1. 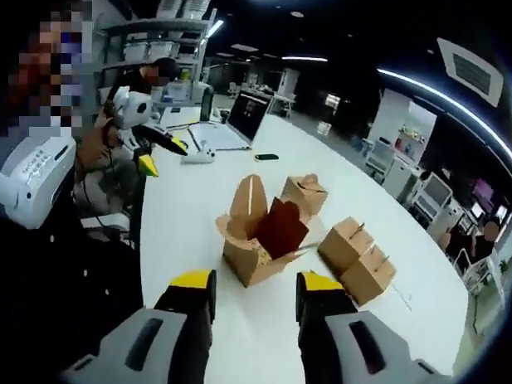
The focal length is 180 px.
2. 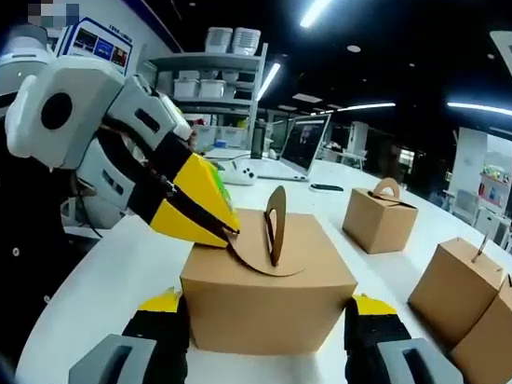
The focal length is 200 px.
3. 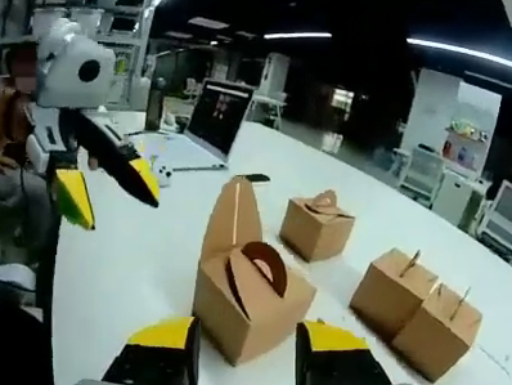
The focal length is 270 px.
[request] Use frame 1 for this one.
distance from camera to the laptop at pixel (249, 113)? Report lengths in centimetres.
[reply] 82.8
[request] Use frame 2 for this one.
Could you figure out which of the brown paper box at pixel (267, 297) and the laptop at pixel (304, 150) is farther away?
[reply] laptop
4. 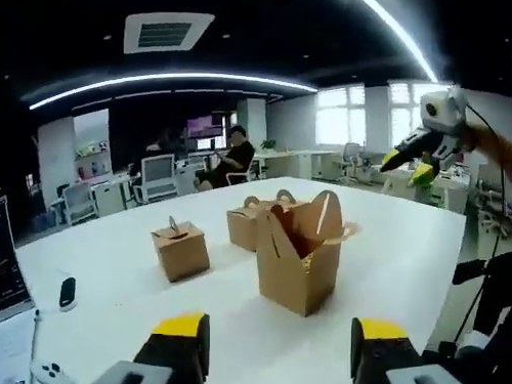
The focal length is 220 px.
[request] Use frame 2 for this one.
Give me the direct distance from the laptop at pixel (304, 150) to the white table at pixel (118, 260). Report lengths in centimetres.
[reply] 71.9
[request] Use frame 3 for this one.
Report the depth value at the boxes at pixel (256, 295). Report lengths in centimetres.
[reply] 24.8
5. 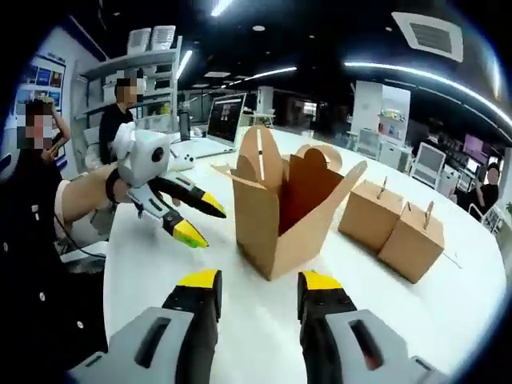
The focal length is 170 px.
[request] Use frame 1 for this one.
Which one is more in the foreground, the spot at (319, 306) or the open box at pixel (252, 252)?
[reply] spot at (319, 306)
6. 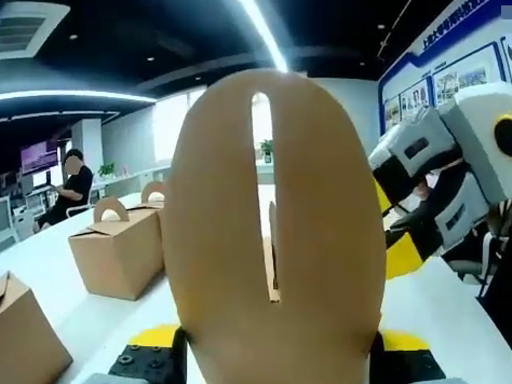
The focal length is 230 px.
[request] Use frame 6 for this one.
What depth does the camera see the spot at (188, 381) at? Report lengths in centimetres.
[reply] 11.8
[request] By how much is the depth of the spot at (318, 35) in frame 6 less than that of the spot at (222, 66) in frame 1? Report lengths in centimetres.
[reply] 201.6
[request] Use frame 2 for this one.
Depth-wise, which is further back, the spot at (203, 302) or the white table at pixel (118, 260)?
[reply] white table at pixel (118, 260)
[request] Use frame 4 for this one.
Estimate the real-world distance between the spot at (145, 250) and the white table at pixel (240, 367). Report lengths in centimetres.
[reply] 44.8
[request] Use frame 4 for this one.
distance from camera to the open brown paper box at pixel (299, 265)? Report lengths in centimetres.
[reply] 26.6
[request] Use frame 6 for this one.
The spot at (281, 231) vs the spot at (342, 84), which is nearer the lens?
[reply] spot at (281, 231)
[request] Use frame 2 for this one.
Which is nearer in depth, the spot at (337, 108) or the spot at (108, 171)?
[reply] spot at (108, 171)
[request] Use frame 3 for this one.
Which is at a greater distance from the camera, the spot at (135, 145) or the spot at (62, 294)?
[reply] spot at (135, 145)
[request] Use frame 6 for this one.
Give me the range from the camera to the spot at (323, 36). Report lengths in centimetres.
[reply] 279.0
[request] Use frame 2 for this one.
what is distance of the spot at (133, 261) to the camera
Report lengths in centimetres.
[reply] 19.4
